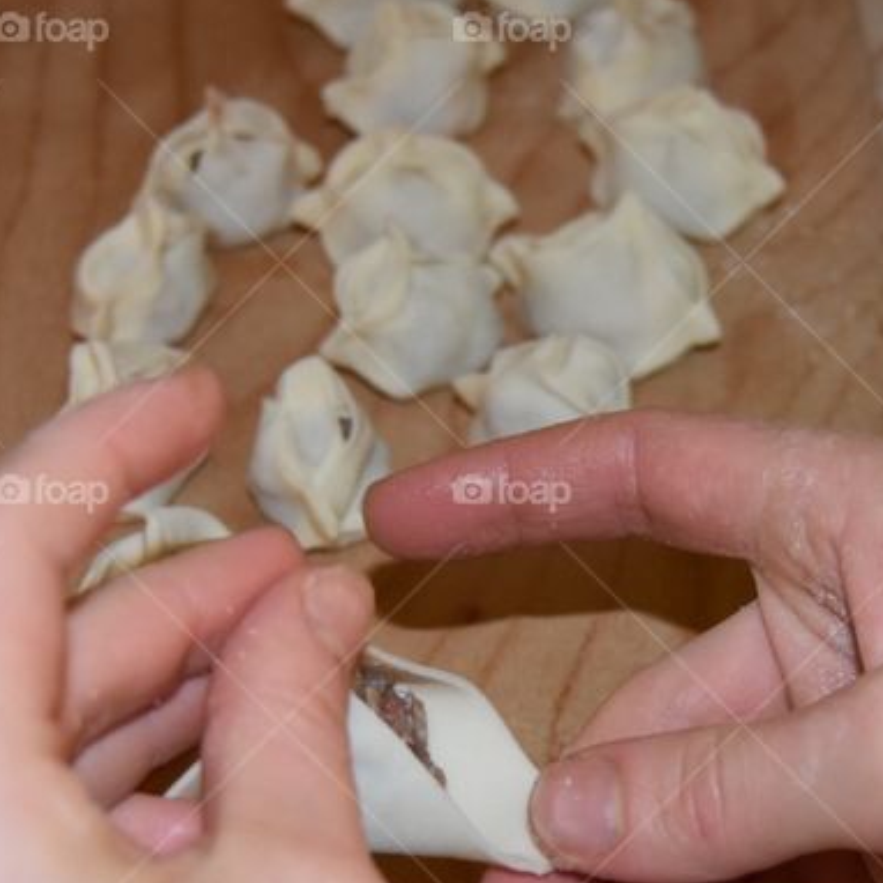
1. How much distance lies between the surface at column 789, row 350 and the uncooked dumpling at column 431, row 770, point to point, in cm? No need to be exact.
14
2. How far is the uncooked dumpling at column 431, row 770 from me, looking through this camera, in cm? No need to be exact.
47
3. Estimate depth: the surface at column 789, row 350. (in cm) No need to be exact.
57
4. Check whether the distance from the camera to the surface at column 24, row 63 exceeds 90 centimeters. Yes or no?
No.
